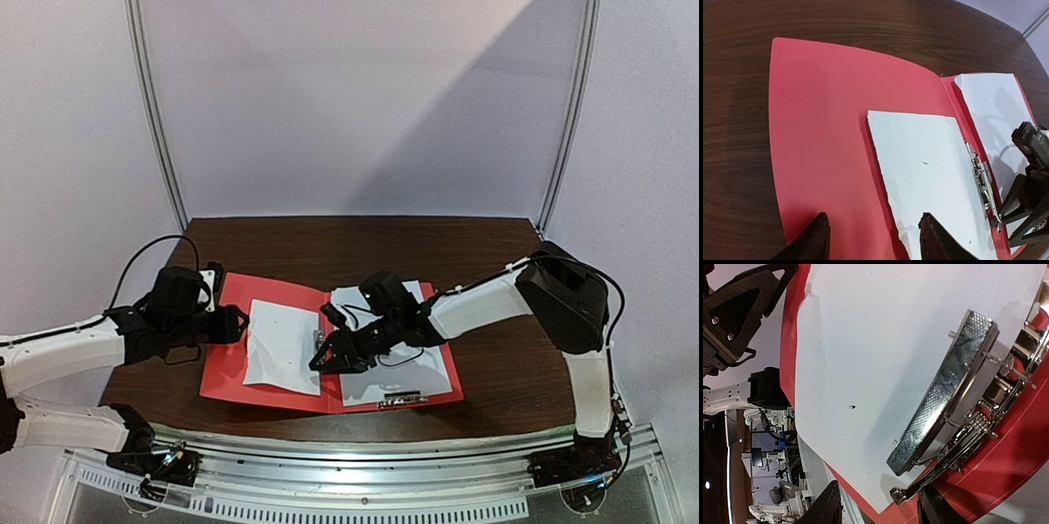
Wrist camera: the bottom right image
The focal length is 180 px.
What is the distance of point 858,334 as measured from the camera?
4.18 inches

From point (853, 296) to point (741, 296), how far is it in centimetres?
10.3

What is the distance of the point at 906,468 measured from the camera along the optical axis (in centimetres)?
8.2

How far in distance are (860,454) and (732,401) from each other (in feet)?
1.24

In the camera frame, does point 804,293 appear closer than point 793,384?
Yes

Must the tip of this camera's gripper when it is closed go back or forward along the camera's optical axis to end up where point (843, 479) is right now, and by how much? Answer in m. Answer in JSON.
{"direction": "forward", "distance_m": 0.062}

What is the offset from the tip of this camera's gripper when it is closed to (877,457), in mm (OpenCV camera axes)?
(-1, -11, 24)

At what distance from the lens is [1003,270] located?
4.9 centimetres

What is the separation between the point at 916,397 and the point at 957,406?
1.02 inches

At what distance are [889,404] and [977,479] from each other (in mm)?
61

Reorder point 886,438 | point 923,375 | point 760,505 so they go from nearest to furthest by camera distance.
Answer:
point 923,375 → point 886,438 → point 760,505

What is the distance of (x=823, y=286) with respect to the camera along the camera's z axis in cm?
12.1

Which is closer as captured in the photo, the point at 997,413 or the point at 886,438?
the point at 997,413

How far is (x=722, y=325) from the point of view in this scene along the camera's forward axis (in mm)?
113

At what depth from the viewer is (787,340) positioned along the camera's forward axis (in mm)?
183

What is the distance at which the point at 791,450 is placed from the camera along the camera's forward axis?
3256 mm

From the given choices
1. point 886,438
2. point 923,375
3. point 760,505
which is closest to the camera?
point 923,375

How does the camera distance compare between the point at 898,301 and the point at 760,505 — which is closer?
the point at 898,301

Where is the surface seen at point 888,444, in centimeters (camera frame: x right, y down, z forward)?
(0.7, 3.0, 10.8)

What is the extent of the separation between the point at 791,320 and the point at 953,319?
0.544ft

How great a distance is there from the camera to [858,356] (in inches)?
4.33

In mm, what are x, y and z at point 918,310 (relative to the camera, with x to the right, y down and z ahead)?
(19, -38, 78)

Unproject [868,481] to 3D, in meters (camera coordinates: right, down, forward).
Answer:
(-0.006, 0.067, 0.129)

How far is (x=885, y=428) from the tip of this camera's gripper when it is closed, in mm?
35

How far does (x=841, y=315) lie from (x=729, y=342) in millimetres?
108

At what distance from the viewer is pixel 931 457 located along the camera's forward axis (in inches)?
3.12

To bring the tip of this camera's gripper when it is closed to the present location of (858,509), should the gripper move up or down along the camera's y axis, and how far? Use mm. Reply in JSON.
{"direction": "down", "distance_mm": 91}
